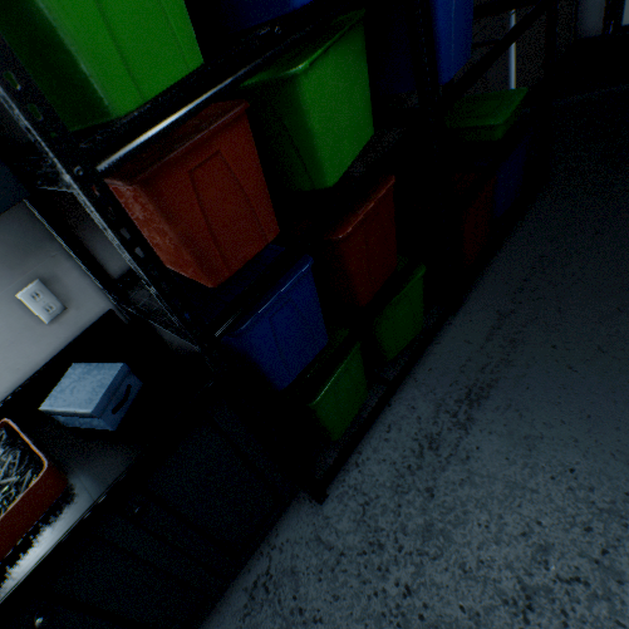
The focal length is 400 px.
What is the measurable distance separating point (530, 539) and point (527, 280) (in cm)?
127

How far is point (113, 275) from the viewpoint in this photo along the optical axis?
138 cm

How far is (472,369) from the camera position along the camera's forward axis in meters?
1.89

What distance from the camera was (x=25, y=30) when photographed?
0.74 meters

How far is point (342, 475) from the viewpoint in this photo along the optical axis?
1.71 metres

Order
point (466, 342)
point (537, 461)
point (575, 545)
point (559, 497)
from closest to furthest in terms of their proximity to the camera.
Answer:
point (575, 545) < point (559, 497) < point (537, 461) < point (466, 342)

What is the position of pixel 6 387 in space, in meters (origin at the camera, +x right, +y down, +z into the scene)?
(-0.99, 0.23, 1.21)

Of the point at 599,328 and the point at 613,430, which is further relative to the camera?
the point at 599,328

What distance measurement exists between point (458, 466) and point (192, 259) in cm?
127

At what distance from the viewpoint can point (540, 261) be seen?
7.32ft

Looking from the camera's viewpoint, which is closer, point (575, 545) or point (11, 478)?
point (11, 478)

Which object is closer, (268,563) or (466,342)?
(268,563)

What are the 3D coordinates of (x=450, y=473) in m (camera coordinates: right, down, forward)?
(0.52, 0.62, 1.58)

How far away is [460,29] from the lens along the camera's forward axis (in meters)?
1.59

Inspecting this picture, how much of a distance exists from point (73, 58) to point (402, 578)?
1709 millimetres

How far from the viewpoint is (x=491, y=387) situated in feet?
5.89

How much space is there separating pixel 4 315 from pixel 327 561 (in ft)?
4.57

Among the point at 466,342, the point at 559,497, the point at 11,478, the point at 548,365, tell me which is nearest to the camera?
the point at 11,478

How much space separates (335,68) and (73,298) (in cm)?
110

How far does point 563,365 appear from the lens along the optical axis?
69.6 inches

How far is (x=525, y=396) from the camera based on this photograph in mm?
1722

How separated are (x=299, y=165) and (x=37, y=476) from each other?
1135 mm

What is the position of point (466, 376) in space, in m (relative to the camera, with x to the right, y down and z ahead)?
(0.68, 0.28, 1.87)
